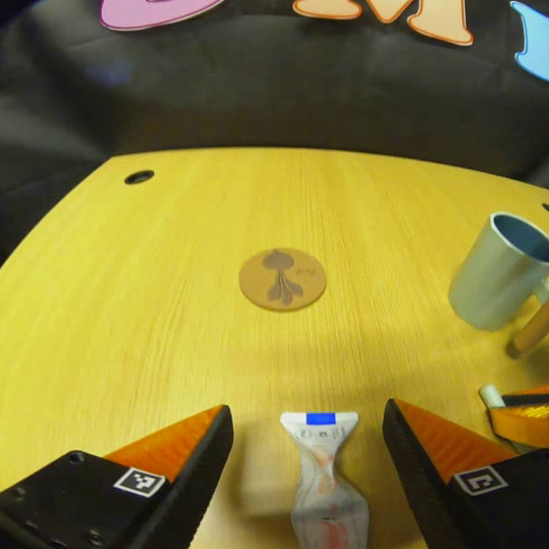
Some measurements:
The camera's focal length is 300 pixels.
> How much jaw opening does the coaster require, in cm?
8 cm
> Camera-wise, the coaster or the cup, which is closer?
the cup
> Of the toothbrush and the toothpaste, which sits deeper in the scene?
the toothbrush
